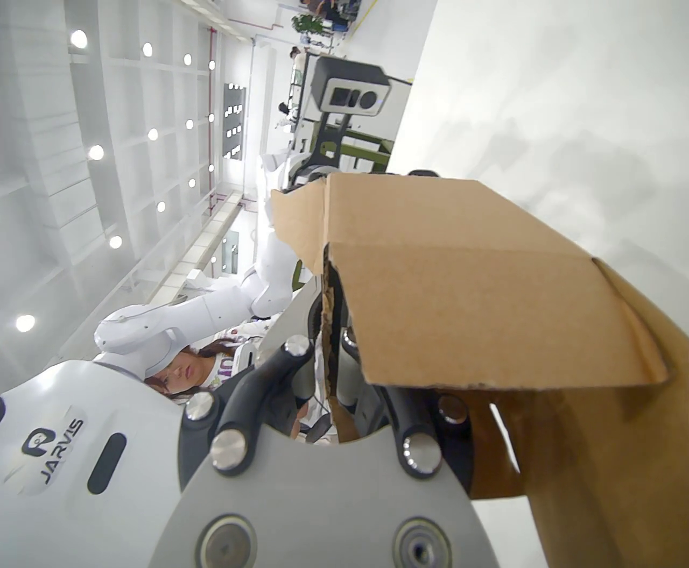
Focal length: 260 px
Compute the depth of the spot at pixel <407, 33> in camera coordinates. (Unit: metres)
Approximately 1.97 m.
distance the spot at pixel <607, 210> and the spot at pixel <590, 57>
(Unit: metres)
Straight line: 0.13 m.
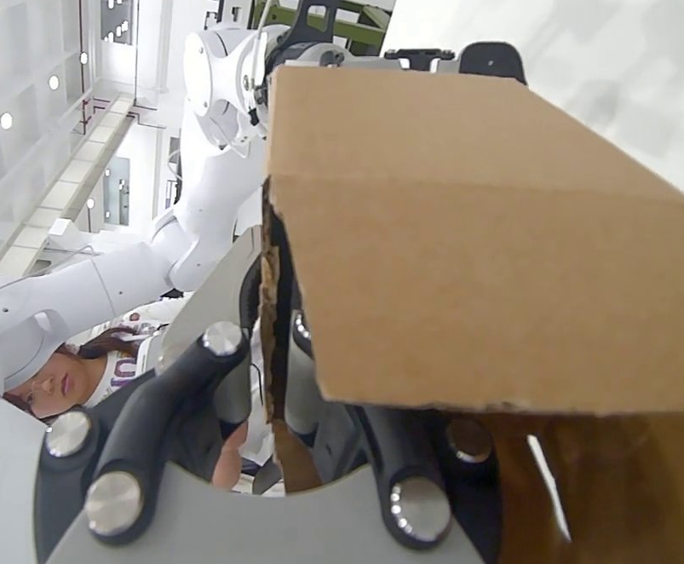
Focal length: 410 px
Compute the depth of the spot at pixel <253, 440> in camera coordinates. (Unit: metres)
Approximately 0.87 m.
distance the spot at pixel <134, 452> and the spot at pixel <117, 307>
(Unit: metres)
Straight line: 0.51 m.
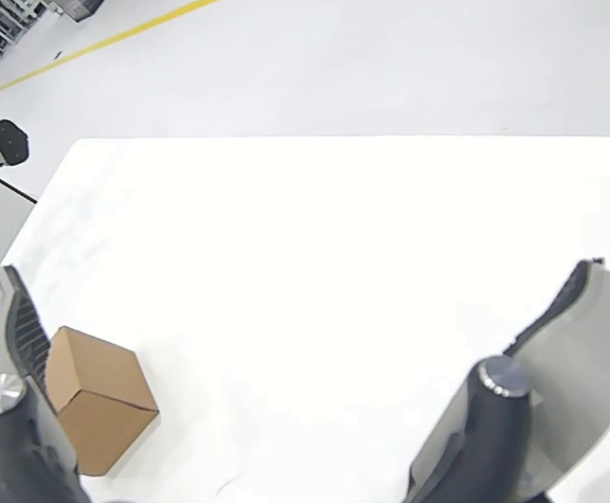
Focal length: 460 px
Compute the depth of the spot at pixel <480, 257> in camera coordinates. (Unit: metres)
Approximately 0.30 m.
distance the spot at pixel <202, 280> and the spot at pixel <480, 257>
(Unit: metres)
Straight line: 0.26 m.
